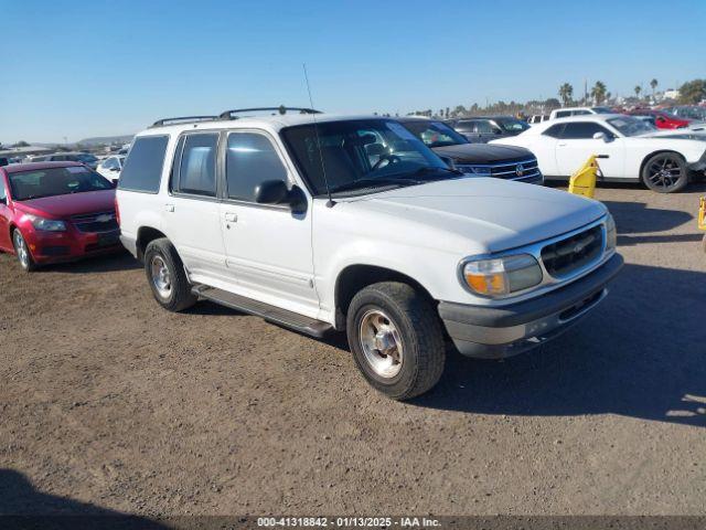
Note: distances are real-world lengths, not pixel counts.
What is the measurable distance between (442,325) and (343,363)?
1199 millimetres

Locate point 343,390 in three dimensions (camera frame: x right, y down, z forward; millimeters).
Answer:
(-70, 937, 4125)

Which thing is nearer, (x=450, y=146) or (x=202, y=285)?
(x=202, y=285)

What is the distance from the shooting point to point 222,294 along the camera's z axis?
5.27 meters

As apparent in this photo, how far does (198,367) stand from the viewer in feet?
15.6

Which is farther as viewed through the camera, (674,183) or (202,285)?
(674,183)

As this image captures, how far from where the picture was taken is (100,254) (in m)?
8.84

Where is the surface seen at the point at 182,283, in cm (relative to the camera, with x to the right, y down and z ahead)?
(-181, 19, 584)

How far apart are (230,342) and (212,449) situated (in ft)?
5.75

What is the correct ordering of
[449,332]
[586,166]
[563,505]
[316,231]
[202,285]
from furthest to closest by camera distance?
[586,166], [202,285], [316,231], [449,332], [563,505]

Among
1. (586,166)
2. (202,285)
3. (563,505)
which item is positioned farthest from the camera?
(586,166)

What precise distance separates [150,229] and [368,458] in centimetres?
402

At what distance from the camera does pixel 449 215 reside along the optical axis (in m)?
3.60

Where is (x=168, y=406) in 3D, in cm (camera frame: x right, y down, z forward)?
(-138, 106, 412)

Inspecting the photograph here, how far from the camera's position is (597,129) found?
11.5 metres

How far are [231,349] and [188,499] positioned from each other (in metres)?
2.07

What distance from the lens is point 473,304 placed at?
3.29 m

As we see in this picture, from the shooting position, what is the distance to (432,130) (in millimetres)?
10383

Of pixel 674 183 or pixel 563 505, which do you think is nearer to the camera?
pixel 563 505

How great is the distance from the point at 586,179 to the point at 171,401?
21.4 feet

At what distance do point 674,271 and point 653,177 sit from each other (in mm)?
5574

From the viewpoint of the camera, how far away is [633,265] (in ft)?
21.2

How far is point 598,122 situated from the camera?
37.8 feet
